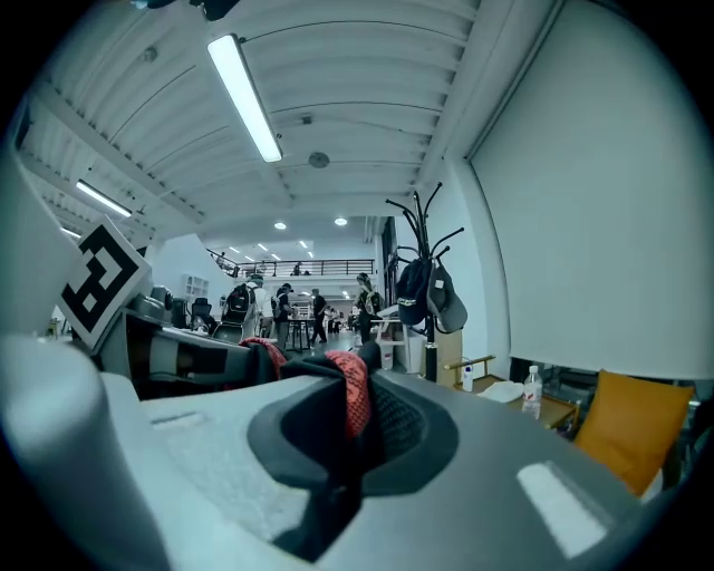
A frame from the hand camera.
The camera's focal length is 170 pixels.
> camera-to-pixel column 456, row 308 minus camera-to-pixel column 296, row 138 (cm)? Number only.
-77.6
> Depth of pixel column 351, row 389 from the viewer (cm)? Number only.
8.9
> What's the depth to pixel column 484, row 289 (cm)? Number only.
105.5
